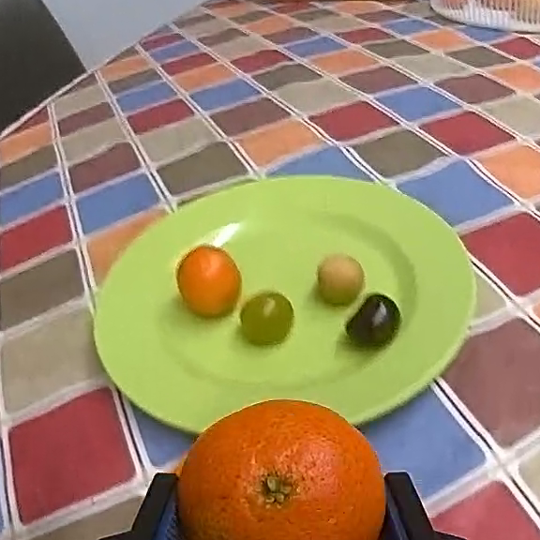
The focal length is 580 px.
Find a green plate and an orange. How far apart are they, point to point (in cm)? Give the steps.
Green plate: at (186, 368), depth ≈ 30.7 cm
Orange: at (279, 487), depth ≈ 9.9 cm
Offset across the image ≈ 5.1 cm
Depth offset = 30.7 - 9.9 = 20.8 cm
Straight-line distance = √(offset across the image² + depth offset²) = √(5.1² + 20.8²) = 21.4 cm
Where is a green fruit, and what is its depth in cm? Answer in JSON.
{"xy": [263, 314], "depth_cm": 30.7}
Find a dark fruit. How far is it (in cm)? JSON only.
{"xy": [373, 326], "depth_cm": 29.2}
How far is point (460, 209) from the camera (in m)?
0.391
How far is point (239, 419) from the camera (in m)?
0.111
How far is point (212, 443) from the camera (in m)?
0.109
